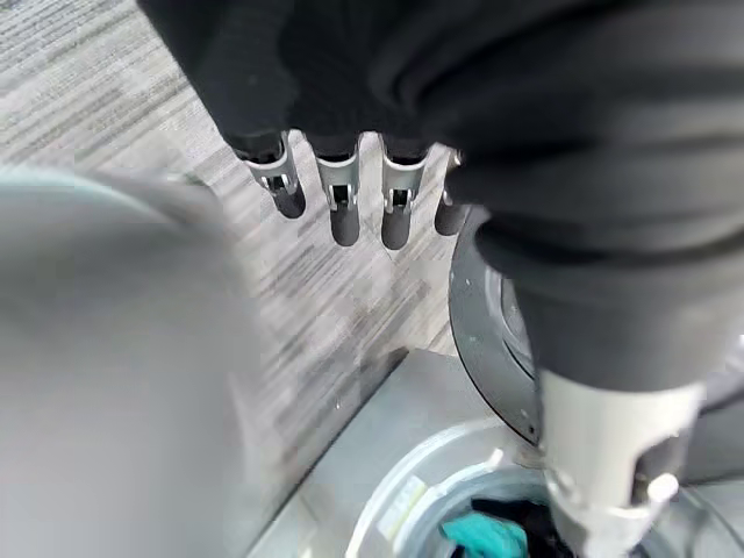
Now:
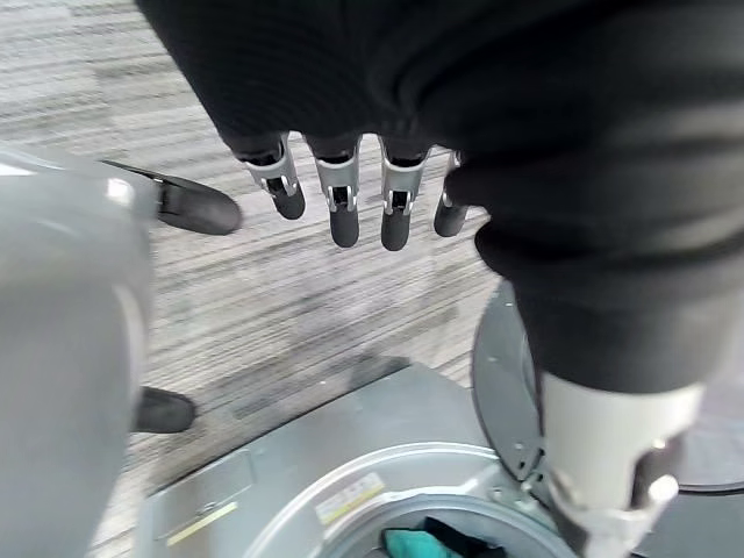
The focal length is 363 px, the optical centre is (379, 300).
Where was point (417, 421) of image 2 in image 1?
[432, 414]
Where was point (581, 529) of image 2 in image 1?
on the gripper
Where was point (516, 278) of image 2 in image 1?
on the gripper
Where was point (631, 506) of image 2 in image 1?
on the gripper
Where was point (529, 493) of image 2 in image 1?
hidden
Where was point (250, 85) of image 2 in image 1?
on the gripper
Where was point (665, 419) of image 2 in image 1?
on the gripper
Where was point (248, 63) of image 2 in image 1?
on the gripper
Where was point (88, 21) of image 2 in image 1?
out of view
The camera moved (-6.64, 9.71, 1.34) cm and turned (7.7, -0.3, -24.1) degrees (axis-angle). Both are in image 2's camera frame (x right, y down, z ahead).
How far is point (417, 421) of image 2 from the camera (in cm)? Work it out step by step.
Same point in image 1: (432, 414)
Lens distortion: small
With the camera's turn undone = (432, 414) rotated by (-7.7, 0.3, 24.1) degrees = (372, 482)
Parallax in y = 482 - 421 = 61 px
Pixels from centre = 482 - 300 = 182 px
Depth = (focal length · move down - pixels from centre · move ahead) / parallax = (363 · 9.71 - 182 · 1.34) / 61 = (3524.73 - 243.88) / 61 = 3280.85 / 61 = 53.8 cm
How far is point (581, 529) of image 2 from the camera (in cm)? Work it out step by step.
Same point in image 1: it moves with the camera, so can't triangulate
Depth ≈ 9.0 cm
